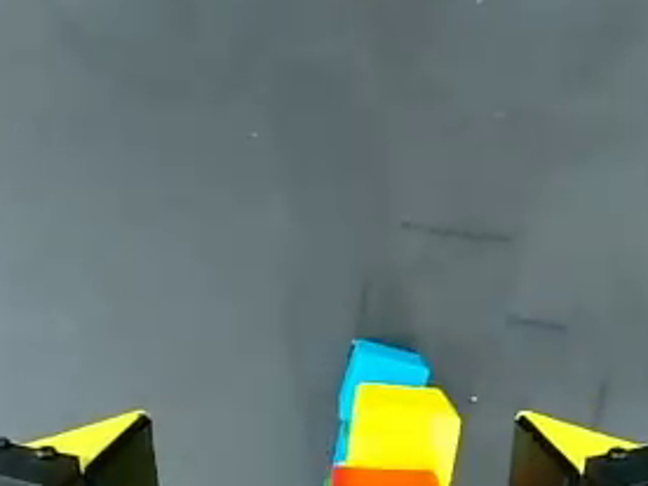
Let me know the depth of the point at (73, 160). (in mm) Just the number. 229
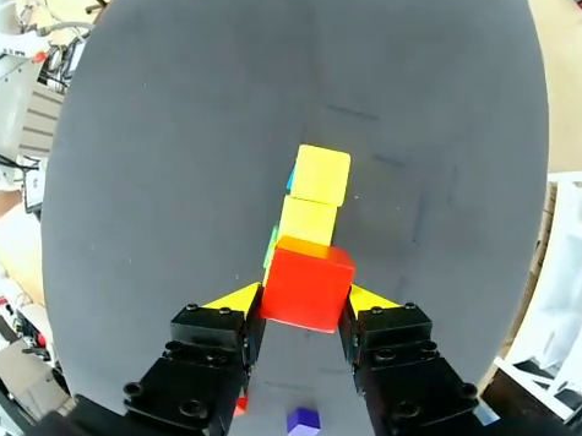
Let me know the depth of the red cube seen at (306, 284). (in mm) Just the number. 92
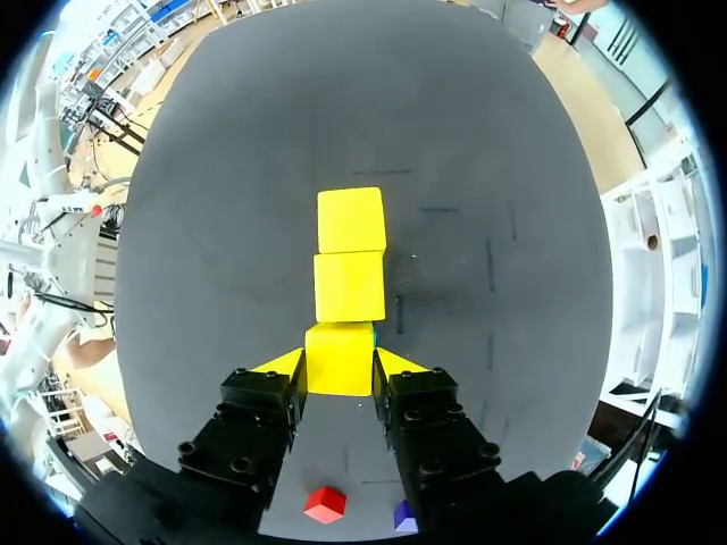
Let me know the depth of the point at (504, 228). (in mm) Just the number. 183
